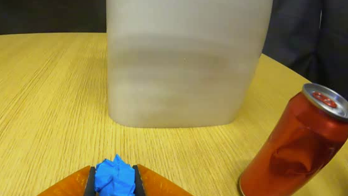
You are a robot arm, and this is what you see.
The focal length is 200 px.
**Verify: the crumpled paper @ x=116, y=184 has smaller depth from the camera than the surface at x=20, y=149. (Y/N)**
Y

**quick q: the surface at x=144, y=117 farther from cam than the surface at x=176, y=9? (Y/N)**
Y

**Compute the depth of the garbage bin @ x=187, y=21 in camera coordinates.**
17.8 cm

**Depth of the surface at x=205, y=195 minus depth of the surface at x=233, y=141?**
-7.9 cm

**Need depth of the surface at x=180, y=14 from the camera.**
17.2 cm

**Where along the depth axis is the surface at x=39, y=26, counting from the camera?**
57.3 cm

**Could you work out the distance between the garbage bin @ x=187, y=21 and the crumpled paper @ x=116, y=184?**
16.6 cm

